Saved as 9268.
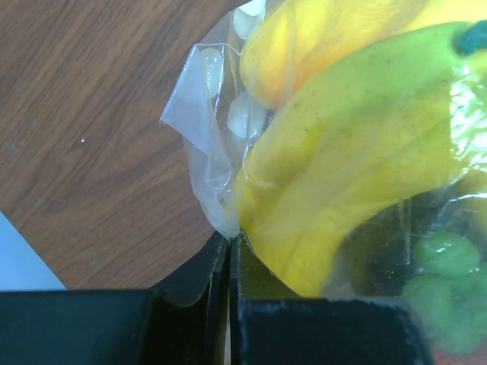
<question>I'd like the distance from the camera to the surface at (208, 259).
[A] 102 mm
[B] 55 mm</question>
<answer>[A] 102 mm</answer>
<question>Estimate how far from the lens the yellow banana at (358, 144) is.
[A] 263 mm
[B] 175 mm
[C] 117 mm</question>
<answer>[B] 175 mm</answer>
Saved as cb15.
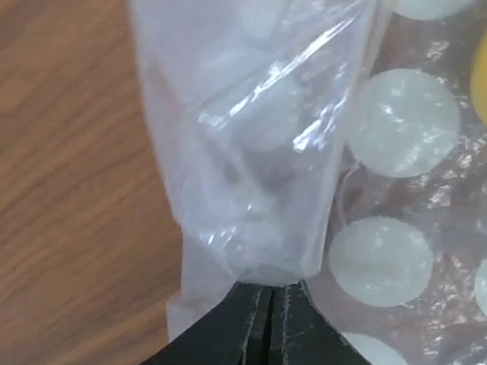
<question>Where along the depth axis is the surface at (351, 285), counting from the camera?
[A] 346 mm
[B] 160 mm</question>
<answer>[B] 160 mm</answer>
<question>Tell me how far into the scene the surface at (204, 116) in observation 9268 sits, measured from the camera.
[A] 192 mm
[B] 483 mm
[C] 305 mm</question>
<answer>[A] 192 mm</answer>
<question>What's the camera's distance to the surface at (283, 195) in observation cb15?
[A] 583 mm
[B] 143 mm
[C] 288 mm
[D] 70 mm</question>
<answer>[B] 143 mm</answer>
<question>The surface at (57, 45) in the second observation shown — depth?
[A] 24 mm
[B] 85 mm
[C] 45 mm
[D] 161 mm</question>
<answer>[D] 161 mm</answer>
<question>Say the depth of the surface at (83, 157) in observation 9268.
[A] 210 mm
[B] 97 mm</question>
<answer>[A] 210 mm</answer>
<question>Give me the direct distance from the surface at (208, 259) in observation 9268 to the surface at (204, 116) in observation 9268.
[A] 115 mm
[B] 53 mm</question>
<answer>[A] 115 mm</answer>
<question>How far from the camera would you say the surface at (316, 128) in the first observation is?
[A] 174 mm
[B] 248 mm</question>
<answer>[A] 174 mm</answer>
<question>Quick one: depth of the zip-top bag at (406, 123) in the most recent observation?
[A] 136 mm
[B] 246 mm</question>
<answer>[A] 136 mm</answer>
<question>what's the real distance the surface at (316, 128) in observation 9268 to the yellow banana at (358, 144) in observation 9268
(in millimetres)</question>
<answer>27 mm</answer>
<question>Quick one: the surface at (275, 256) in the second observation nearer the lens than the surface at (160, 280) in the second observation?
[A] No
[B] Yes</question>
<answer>[B] Yes</answer>
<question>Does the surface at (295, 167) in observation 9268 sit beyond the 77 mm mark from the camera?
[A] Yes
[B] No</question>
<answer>[A] Yes</answer>
